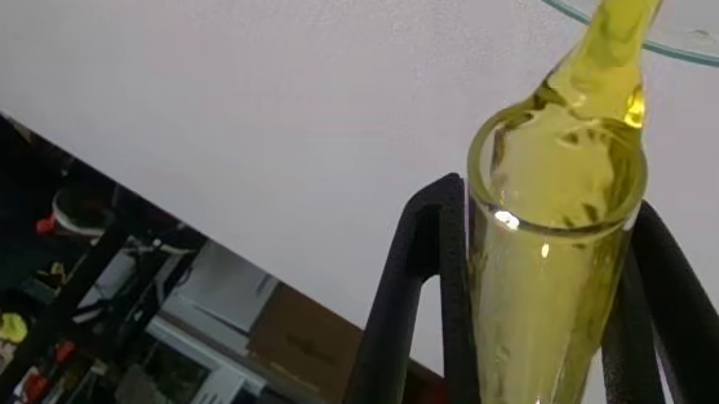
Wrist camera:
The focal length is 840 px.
Q: checking depth order, the surface at column 245, row 377 or the surface at column 430, row 156 nearer the camera? Use a full sentence.
A: In the comparison between the surface at column 245, row 377 and the surface at column 430, row 156, the closer to the camera is the surface at column 430, row 156.
Q: Is it the surface at column 687, row 168 or the surface at column 222, row 358 that's closer to the camera? Use a full sentence.
A: From the camera's viewpoint, the closer of the surface at column 687, row 168 and the surface at column 222, row 358 is the surface at column 687, row 168.
Q: How far into the scene is the surface at column 204, row 128, counting from the camera? Use a full sentence.
A: The scene depth at the surface at column 204, row 128 is 0.360 m.
Q: Depth of the surface at column 651, row 114 from the viewer? Use a full sentence.
A: The z-distance from the camera to the surface at column 651, row 114 is 0.194 m.
Q: the depth at the surface at column 261, row 306? Use a full sentence.
A: As far as I can tell, the surface at column 261, row 306 is 2.747 m from the camera.
